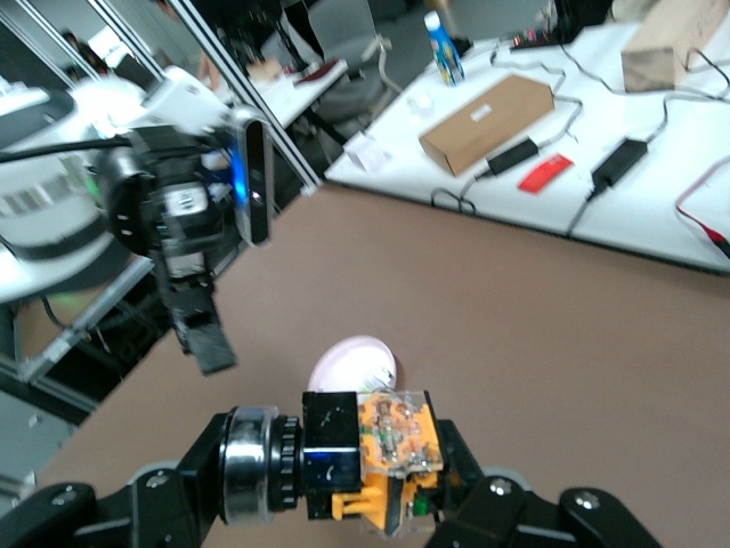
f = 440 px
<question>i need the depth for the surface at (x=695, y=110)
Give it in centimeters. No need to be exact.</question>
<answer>84cm</answer>
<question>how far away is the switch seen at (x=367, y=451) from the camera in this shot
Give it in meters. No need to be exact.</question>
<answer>0.13m</answer>
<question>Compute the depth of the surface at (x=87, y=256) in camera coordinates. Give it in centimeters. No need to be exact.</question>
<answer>36cm</answer>
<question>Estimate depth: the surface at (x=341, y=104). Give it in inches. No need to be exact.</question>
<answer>99in</answer>
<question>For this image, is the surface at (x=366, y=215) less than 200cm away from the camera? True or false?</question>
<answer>true</answer>
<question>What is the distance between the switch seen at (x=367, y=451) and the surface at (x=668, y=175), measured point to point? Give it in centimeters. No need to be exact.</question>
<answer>87cm</answer>
